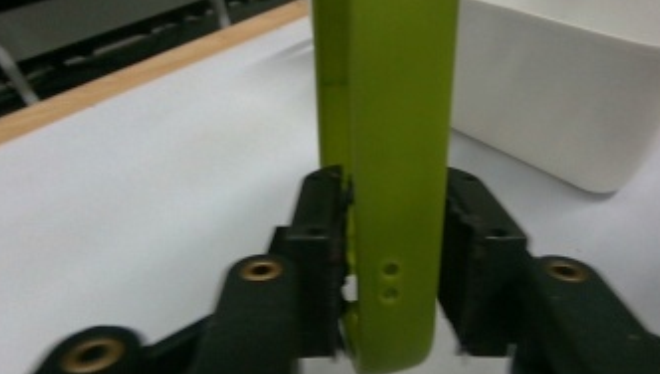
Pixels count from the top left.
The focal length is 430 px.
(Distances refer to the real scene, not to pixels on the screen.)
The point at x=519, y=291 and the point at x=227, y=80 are 36cm apart.
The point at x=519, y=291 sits 7cm from the camera.
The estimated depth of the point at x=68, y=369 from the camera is 6cm.
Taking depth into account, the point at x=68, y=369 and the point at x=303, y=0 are 58cm apart.
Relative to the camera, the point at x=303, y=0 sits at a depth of 57cm.
